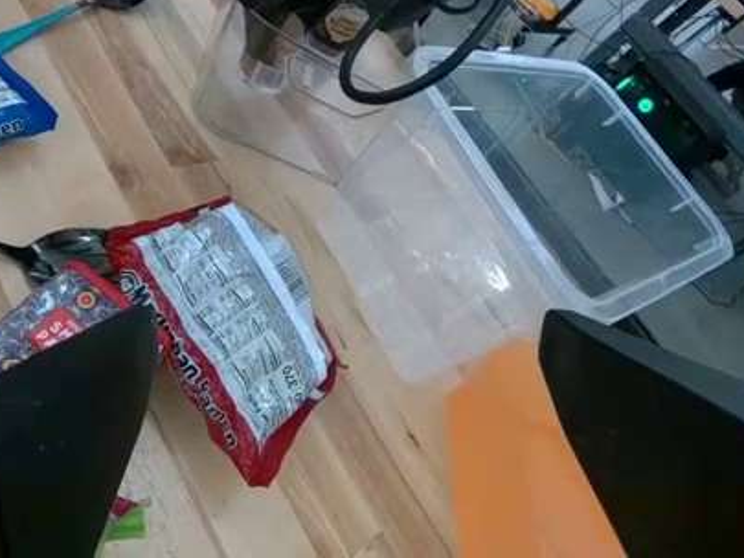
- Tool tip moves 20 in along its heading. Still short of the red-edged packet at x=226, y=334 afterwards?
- no
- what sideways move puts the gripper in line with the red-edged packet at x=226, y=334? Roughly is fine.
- Seen from the wrist camera, the red-edged packet at x=226, y=334 is offset from the fingertips by 0.05 m to the left.
